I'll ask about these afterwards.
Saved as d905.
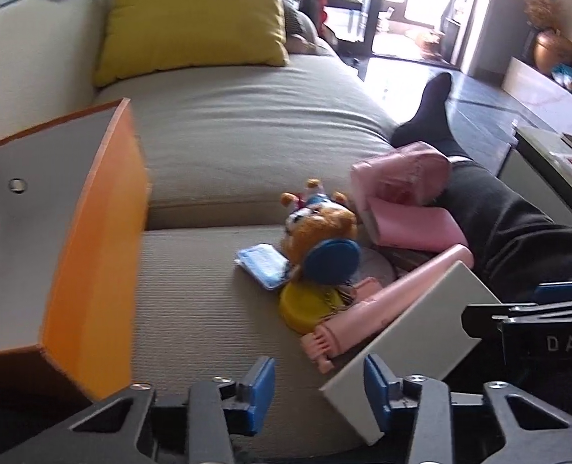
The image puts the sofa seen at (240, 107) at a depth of 22.9 in.
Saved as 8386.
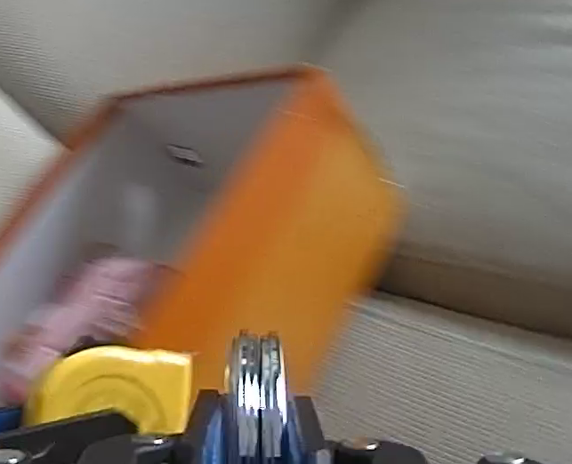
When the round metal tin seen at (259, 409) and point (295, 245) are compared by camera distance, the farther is point (295, 245).
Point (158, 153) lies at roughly 18.1 in from the camera.
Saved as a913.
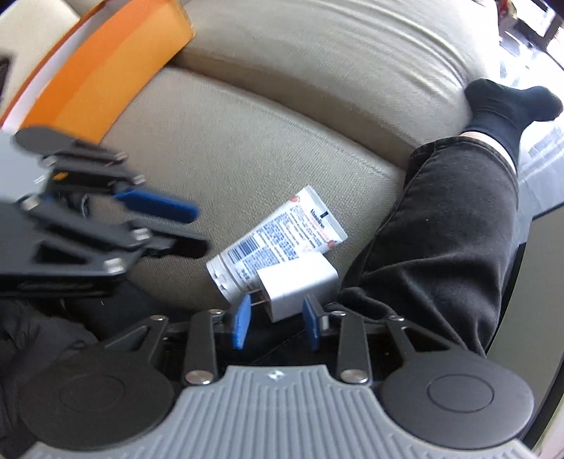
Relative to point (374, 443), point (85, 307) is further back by 5.7 in.
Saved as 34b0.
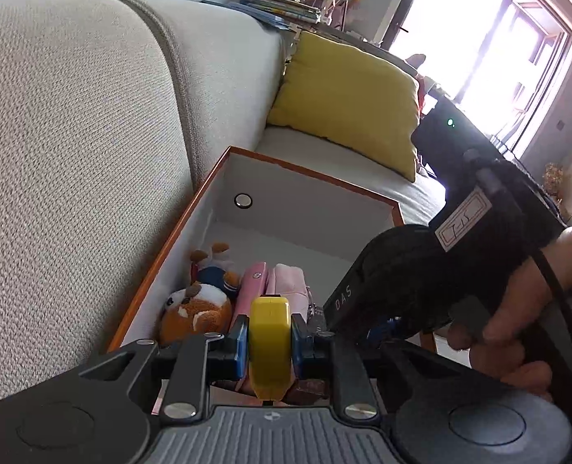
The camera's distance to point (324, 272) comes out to 15.2 in.
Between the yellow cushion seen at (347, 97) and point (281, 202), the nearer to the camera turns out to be point (281, 202).
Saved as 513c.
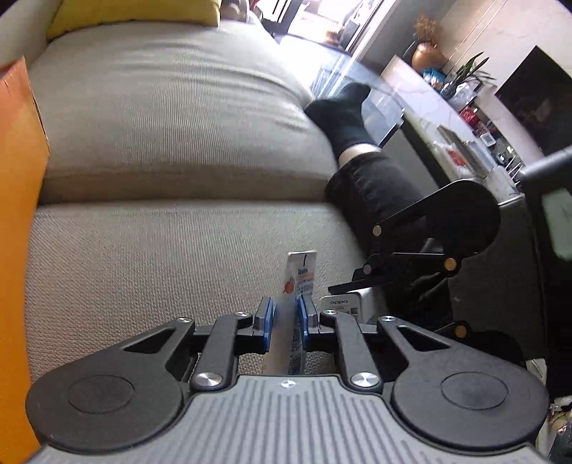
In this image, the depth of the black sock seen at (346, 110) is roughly 14.4 in.
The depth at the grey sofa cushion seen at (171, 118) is 9.4 in.
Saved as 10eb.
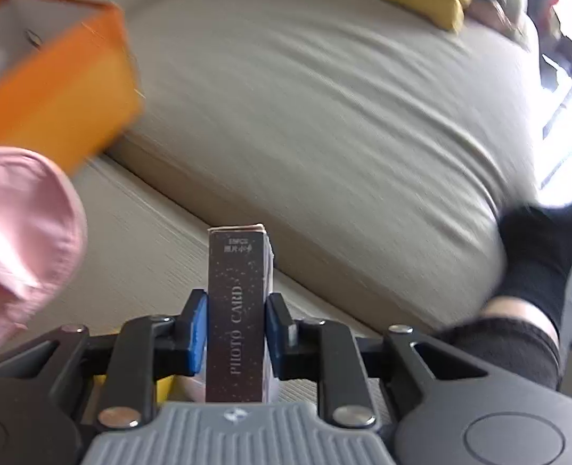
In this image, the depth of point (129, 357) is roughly 2.9 in.
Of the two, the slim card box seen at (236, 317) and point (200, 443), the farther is the slim card box seen at (236, 317).
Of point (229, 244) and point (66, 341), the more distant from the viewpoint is point (229, 244).
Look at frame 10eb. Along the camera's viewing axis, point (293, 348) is 3.7 in out.
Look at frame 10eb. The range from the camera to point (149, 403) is 2.4 in.
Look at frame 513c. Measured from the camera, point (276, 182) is 11.2 in away.
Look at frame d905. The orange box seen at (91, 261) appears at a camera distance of 9.0 in.
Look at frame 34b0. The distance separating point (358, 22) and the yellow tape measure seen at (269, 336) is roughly 87.3 in.
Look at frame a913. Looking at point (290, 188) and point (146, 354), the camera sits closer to point (146, 354).
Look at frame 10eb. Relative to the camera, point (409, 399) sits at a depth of 2.8 in.
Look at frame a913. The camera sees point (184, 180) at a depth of 9.3 in.
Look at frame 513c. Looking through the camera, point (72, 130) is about 7.3 in away.
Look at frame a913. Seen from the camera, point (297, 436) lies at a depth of 1.6 in.
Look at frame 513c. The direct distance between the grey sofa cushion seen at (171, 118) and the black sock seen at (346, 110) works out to 10.2 in.
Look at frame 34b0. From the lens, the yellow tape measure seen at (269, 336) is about 4.6 in away.
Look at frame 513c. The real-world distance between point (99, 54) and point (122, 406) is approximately 17.8 in.
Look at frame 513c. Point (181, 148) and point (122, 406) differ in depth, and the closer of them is point (122, 406).
